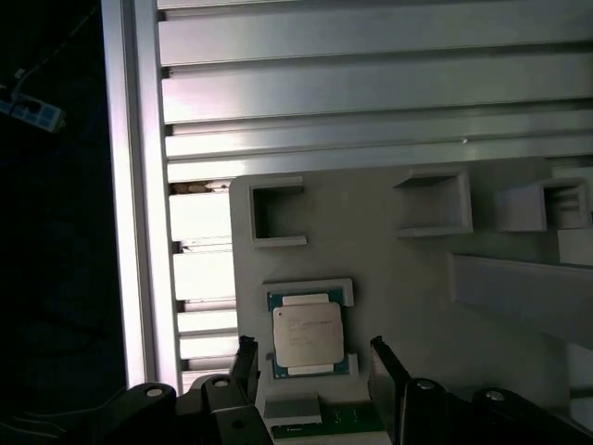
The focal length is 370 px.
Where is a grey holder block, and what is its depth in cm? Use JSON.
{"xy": [435, 194], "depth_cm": 23.9}
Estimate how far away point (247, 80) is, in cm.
25.0
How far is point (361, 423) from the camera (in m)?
0.218
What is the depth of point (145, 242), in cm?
24.9
